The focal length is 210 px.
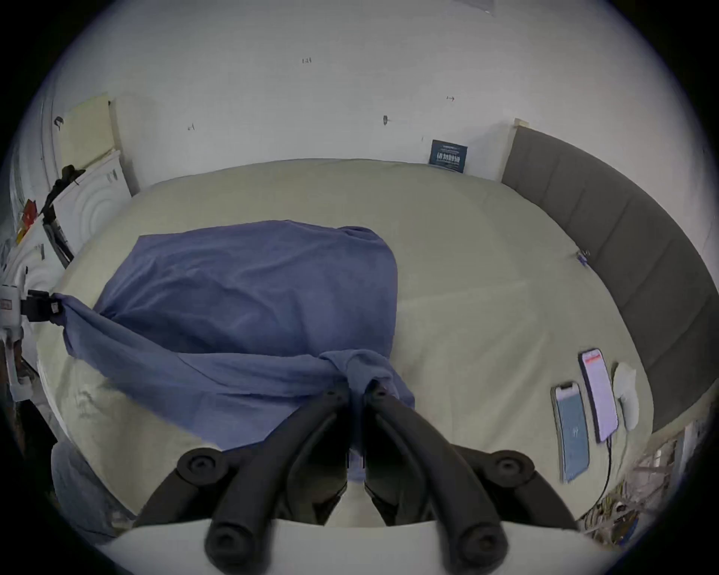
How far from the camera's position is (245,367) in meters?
0.151

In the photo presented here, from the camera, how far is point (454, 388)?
0.202m

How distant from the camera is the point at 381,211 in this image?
442 millimetres

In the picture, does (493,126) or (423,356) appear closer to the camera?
(423,356)

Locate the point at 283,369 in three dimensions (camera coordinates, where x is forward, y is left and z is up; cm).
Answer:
(15.0, 5.9, -6.3)

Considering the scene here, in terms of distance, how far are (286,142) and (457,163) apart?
80.2cm

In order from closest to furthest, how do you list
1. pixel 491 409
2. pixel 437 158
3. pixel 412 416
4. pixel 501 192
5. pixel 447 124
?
pixel 412 416 < pixel 491 409 < pixel 501 192 < pixel 447 124 < pixel 437 158

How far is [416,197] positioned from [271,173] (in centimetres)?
50.6

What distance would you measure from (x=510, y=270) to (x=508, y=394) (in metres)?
0.231

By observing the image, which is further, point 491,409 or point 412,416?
point 491,409

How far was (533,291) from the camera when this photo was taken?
0.291 metres

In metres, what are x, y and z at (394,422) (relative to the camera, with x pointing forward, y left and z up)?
(0.067, -0.013, -0.049)

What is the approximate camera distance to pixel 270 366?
5.89 inches

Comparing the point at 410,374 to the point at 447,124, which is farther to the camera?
the point at 447,124

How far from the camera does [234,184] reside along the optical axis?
582 millimetres

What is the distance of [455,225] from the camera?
41.7cm

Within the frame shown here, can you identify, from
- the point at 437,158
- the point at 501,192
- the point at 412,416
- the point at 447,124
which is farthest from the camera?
the point at 437,158

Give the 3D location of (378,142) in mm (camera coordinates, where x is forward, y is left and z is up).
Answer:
(792, -84, 641)

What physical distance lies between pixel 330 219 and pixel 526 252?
0.423 meters

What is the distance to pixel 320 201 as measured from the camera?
1.534 ft

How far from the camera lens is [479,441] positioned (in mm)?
161

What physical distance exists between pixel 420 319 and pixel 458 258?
153mm

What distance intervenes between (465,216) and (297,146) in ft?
2.609
